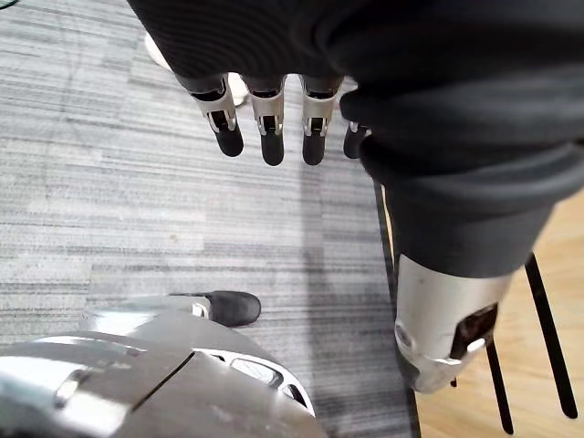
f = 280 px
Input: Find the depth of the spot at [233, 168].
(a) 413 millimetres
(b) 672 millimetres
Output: b
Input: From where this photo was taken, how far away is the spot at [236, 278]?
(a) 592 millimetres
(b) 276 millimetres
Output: a
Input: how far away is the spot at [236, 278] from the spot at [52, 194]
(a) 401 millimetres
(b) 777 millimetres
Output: a
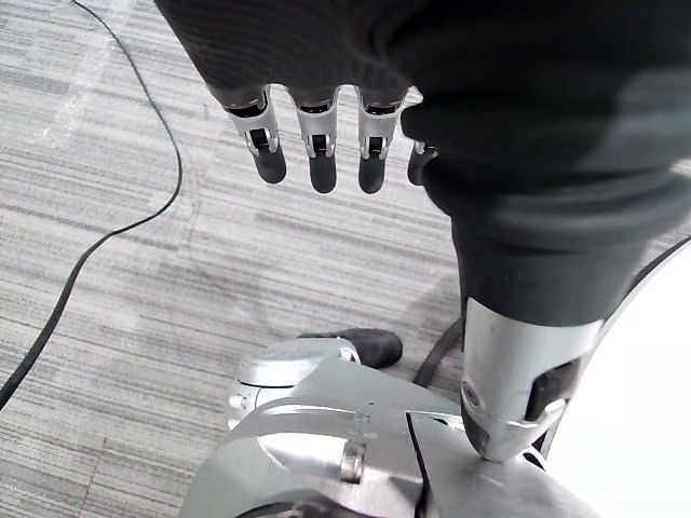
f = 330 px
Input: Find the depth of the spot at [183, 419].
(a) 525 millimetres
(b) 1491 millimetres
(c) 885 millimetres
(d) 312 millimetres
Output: a
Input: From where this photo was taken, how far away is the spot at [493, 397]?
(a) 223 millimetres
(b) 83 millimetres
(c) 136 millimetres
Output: b
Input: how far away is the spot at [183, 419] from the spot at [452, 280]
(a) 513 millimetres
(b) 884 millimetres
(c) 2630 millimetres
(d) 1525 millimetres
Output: a
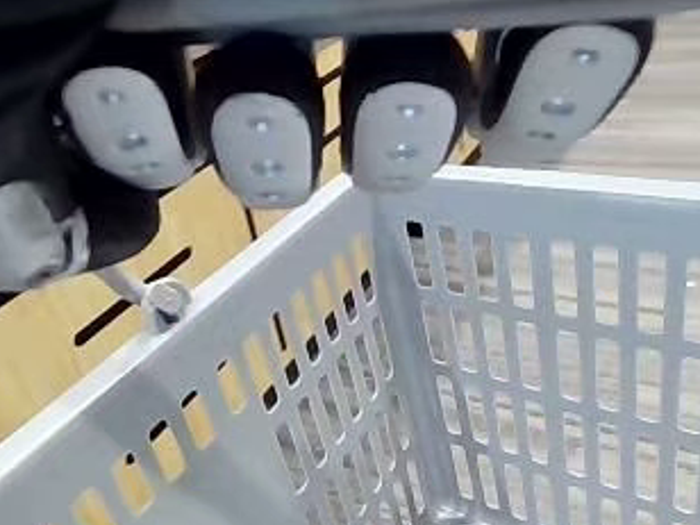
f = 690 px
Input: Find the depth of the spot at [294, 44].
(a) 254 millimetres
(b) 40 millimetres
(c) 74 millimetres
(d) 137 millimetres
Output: c
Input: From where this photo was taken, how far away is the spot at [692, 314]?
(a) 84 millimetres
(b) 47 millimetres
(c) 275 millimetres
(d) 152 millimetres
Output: c
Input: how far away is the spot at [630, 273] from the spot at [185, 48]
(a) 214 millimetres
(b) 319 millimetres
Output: a
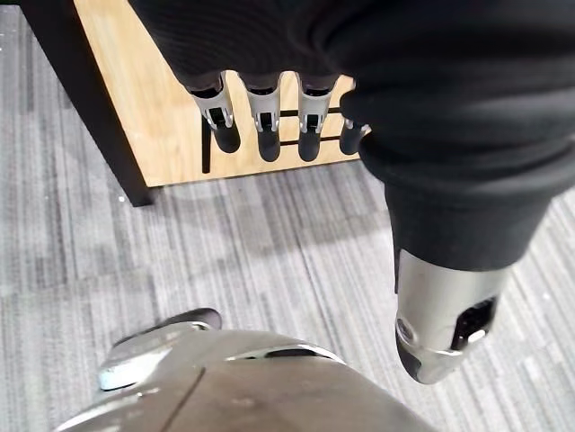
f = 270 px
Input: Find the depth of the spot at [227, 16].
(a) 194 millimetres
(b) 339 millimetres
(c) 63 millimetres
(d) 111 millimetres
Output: c
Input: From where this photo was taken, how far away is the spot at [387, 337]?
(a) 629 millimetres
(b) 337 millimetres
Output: a
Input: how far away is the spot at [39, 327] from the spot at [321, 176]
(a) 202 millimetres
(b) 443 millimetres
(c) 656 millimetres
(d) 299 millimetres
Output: c
